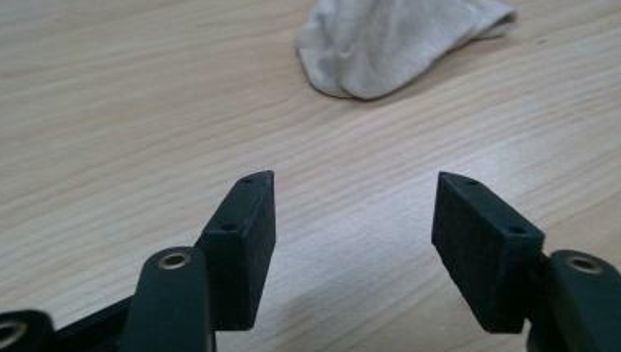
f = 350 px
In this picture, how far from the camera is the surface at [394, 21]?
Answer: approx. 170 mm
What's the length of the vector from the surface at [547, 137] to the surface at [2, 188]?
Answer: approx. 254 mm
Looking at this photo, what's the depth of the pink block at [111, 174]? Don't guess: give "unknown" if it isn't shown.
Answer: unknown
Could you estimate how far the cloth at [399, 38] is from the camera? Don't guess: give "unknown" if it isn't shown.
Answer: approx. 175 mm
